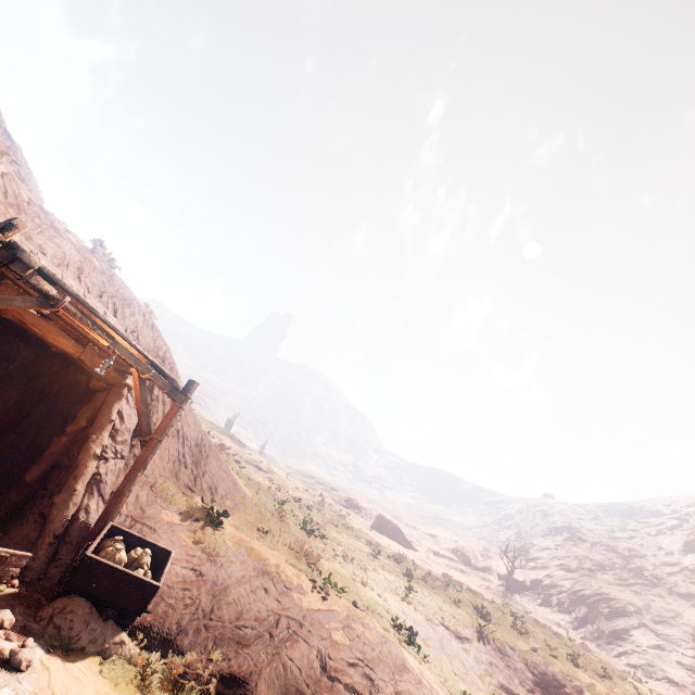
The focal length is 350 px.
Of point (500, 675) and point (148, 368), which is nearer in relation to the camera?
point (148, 368)

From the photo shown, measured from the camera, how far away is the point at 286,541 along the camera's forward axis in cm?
1291

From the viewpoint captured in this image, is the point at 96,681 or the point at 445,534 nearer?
the point at 96,681

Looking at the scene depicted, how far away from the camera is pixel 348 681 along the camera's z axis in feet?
22.9

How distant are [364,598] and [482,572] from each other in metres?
51.8

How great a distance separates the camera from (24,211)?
9.85 m

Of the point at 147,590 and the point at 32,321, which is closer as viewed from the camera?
the point at 147,590

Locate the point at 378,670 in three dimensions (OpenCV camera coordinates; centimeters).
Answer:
(67, 700, 753)

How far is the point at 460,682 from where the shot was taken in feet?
44.4

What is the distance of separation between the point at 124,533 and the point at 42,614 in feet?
5.35

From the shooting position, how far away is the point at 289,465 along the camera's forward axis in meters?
74.6

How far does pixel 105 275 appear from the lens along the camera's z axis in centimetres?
1202

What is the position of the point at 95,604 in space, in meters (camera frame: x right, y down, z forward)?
(-4.82, 4.91, 6.64)

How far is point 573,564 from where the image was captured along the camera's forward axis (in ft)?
171

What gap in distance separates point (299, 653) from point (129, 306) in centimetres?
1147

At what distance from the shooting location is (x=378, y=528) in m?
49.1

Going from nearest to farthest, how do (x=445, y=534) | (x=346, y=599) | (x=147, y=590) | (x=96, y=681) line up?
(x=96, y=681), (x=147, y=590), (x=346, y=599), (x=445, y=534)

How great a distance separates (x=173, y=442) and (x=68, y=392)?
11.0 ft

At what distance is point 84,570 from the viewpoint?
631cm

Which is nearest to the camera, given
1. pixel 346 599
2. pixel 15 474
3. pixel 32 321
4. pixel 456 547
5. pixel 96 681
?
pixel 96 681

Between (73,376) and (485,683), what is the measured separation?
19559 mm

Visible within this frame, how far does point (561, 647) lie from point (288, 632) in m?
29.6

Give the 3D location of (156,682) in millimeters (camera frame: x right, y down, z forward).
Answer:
(-3194, 5615, 5824)
